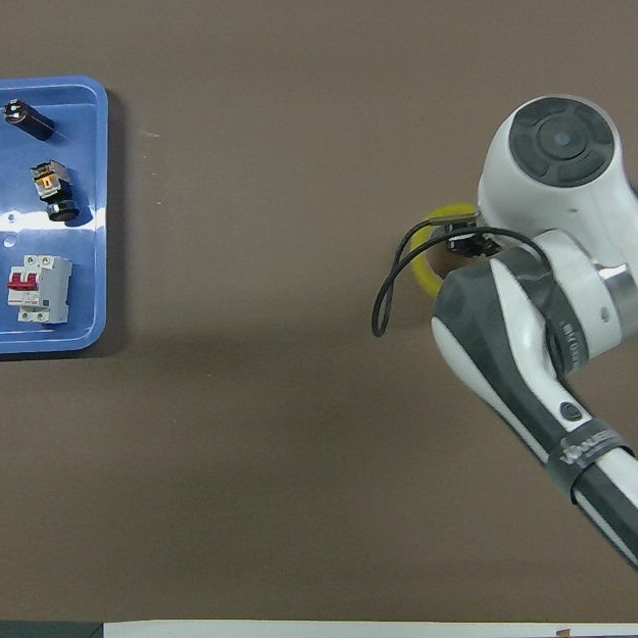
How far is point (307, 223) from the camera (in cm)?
86.6
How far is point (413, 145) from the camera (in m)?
0.877
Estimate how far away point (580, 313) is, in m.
0.459
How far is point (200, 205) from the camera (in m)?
0.871
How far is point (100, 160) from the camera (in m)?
0.846
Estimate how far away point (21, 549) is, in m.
0.812
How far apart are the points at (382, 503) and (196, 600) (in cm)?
24.3
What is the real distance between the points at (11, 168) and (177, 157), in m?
0.204
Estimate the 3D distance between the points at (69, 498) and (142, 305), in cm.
23.7
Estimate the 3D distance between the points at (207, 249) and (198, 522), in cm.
32.5
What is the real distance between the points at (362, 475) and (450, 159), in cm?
39.9
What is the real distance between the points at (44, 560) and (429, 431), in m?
0.470
